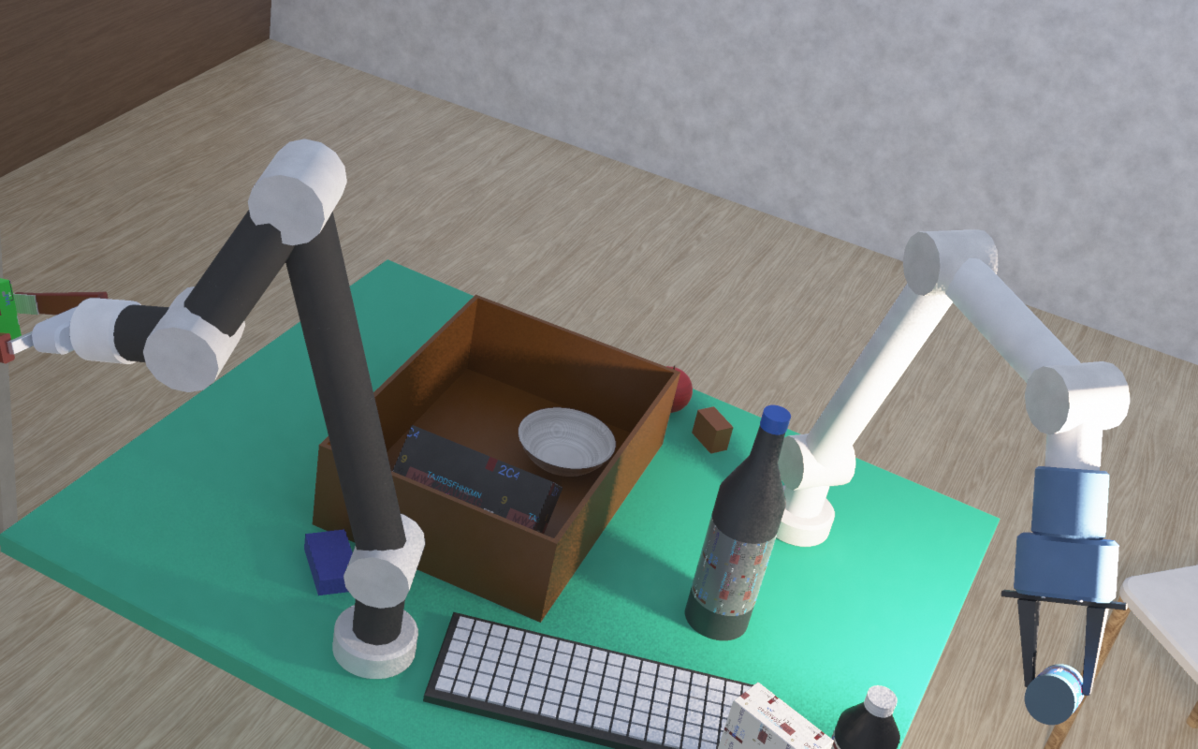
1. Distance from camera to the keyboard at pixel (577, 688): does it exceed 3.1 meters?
no
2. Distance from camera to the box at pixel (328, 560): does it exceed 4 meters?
no
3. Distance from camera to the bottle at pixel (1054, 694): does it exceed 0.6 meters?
yes
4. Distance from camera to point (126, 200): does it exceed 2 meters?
yes
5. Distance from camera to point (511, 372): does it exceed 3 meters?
no
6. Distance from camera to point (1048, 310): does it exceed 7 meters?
no
